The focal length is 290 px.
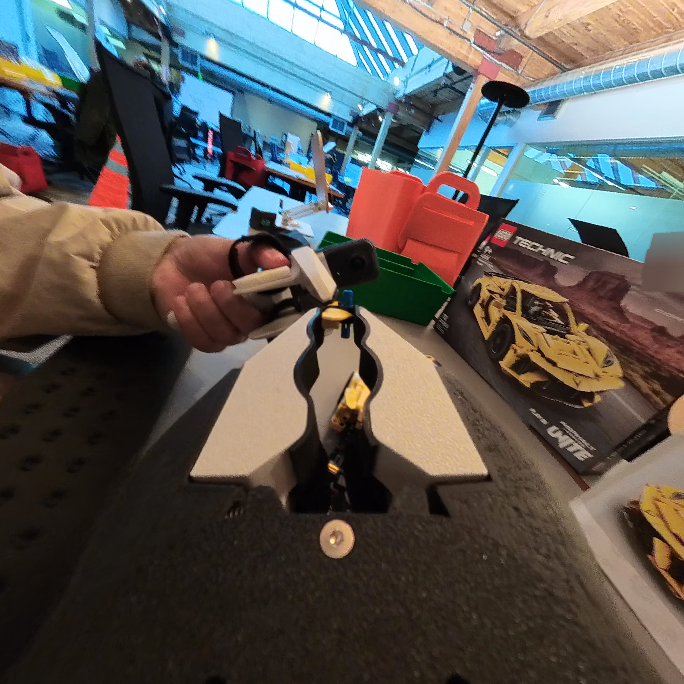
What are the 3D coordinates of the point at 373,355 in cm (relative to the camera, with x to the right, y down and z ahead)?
(1.1, 0.5, 10.1)

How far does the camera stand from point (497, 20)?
141.24 inches

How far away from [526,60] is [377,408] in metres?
6.530

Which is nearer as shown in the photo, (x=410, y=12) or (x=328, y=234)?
(x=328, y=234)

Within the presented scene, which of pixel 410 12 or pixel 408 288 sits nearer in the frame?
pixel 408 288

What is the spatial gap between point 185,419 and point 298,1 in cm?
725.2

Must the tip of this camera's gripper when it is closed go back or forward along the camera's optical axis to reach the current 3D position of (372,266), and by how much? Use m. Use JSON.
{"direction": "forward", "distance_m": 0.142}

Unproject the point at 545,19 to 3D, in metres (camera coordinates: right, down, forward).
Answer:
(2.440, -3.863, 3.433)

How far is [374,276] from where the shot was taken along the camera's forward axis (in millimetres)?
298

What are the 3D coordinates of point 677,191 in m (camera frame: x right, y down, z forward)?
(3.674, -1.647, 3.147)

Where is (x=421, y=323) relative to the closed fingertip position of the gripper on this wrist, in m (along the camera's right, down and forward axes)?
(0.189, -0.028, 0.523)

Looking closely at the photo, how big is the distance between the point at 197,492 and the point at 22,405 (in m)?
0.241

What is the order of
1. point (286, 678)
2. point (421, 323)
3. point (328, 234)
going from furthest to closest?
point (328, 234)
point (421, 323)
point (286, 678)

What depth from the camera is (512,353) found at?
497mm

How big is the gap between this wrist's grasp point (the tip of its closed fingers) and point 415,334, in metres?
0.493

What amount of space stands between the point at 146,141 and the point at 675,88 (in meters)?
5.257

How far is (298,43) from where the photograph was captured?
497.7 centimetres

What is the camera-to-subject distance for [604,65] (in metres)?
3.041

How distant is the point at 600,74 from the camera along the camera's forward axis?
9.984 feet

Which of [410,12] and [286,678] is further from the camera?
[410,12]

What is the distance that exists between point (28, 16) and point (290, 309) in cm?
708.8

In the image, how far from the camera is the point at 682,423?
295 mm

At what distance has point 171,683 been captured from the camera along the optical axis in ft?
0.119

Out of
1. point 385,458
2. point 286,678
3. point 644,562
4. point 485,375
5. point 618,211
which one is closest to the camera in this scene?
point 286,678

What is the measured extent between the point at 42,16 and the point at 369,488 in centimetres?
726.2

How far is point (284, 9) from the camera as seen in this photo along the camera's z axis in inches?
185.94

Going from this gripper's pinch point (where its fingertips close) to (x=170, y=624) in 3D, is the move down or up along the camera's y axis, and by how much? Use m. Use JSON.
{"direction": "down", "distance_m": 0.055}
